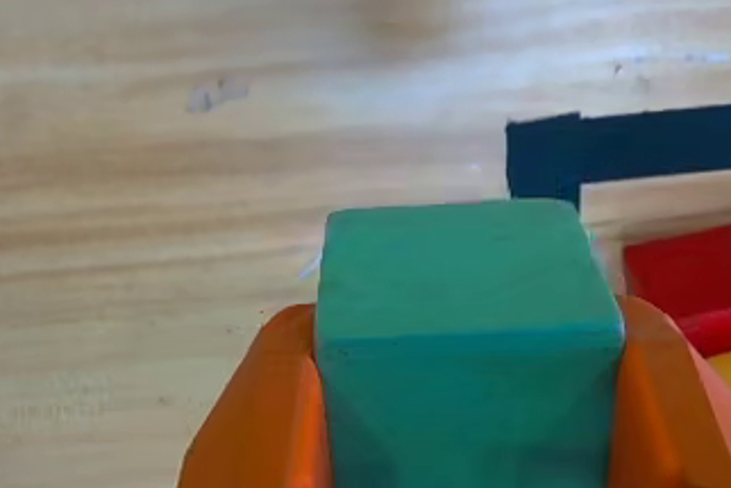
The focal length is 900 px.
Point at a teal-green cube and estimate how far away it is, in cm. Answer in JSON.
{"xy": [471, 332], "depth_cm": 11.9}
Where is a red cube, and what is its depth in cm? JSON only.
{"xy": [723, 282], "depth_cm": 23.9}
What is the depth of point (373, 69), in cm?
23.4
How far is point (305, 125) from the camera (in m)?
0.242
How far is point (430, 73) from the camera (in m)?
0.235
